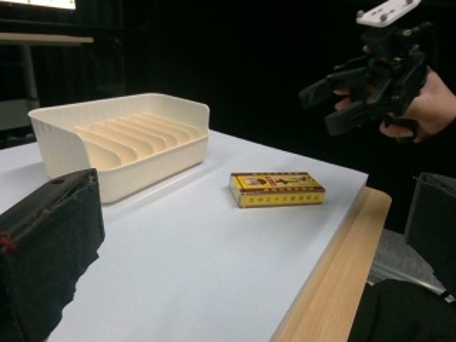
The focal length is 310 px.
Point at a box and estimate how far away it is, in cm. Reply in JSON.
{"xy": [261, 188], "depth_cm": 40.9}
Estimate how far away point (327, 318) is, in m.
0.278
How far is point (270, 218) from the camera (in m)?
0.389
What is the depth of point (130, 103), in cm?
52.1
